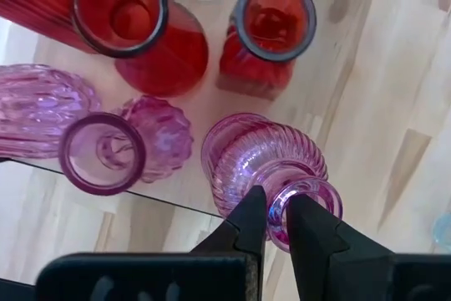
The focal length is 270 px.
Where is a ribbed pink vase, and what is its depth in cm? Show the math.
Pixel: (39, 97)
Opposite edges: (42, 65), (42, 157)
Span in the image = 157 - 65 = 92 px
Real span ≈ 6.1 cm
Depth = focal length * real span / span in the image = 270 * 6.1 / 92 = 17.9 cm
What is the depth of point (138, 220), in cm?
28.3
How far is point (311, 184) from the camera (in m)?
0.10
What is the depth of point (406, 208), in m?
0.31
